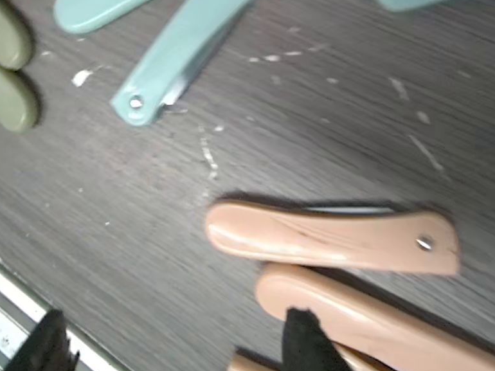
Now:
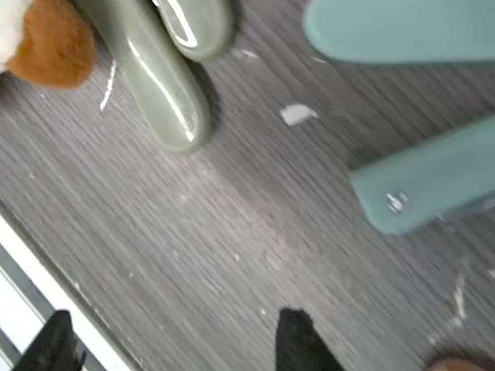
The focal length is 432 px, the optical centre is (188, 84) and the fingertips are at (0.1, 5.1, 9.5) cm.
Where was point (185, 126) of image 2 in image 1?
[21, 113]
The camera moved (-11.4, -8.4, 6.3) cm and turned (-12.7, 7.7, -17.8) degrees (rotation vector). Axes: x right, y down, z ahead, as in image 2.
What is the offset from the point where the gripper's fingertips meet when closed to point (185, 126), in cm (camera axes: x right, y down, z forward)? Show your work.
Match in image 1: (21, 113)
Lens distortion: small
With the camera's turn undone = (21, 113) rotated by (12.7, -7.7, 17.8) degrees = (-40, -50)
Disparity in x = -40 - 185 = -225 px
Pixels from centre = -40 - 188 = -228 px
Depth = (focal length * move right - pixels from centre * move ahead) / disparity = (432 * (-11.4) - (-228) * 6.3) / (-225) = (-4924.8 - (-1436.4)) / (-225) = -3488.4 / (-225) = 15.5 cm
Right of the camera = (x - centre x) * depth / focal length = (185 - 188) * 15.5 / 432 = -0.1 cm
Down from the camera = (y - centre y) * depth / focal length = (126 - 84) * 15.5 / 432 = 1.5 cm
From the fingertips = (right, down, depth) - fingertips = (-0.1, 1.5, 15.5) - (0.1, 5.1, 9.5) = (-0.2, -3.6, 6.0) cm
Would closing now pinch that exact spot? no
